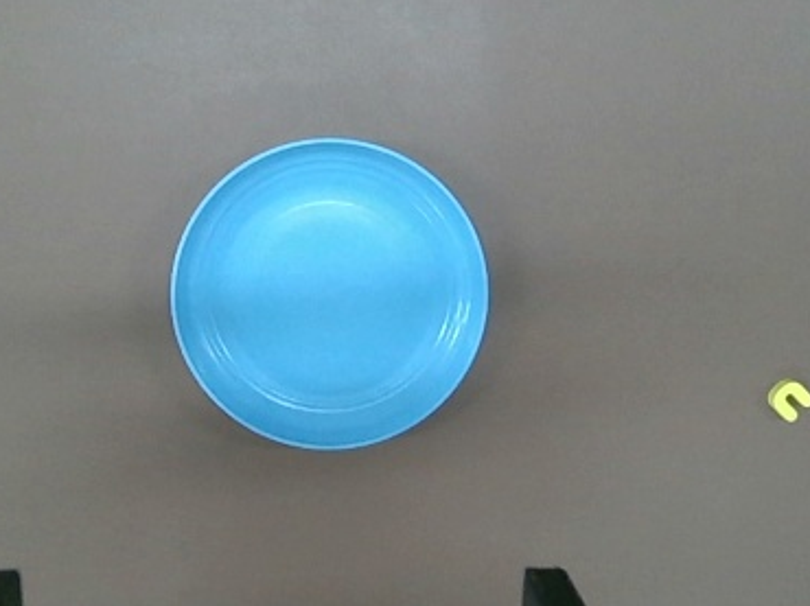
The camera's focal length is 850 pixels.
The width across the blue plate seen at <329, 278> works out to 19.6 cm.
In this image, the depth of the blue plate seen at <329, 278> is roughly 54.5 cm.
